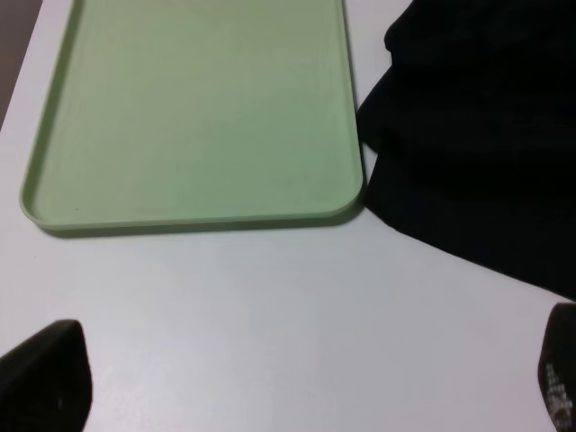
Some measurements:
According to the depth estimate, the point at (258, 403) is 348 mm from the camera.
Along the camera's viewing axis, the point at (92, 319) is 384 mm out.
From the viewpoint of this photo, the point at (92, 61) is 521 mm away.
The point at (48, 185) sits 445 mm from the camera.
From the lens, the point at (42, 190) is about 442 mm away.
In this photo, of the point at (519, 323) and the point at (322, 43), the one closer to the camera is the point at (519, 323).
